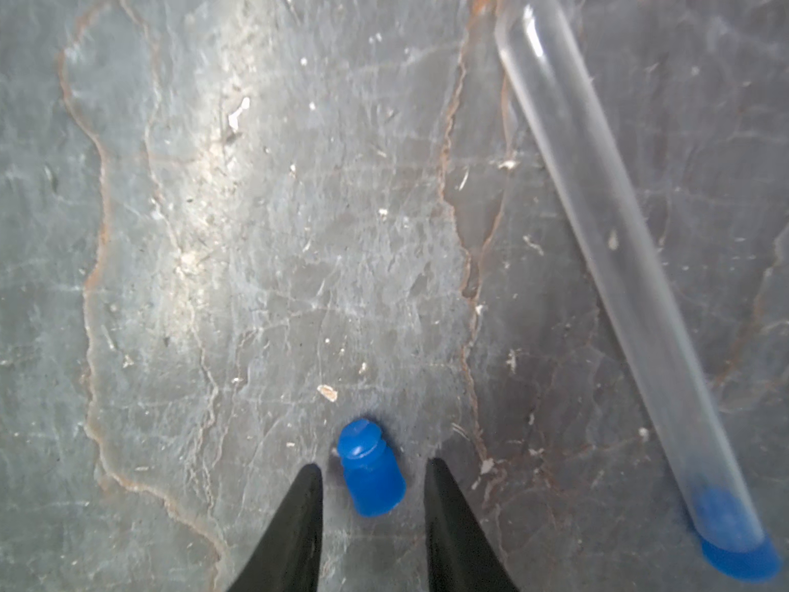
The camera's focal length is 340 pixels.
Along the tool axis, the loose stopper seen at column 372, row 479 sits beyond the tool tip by 0.5 centimeters.
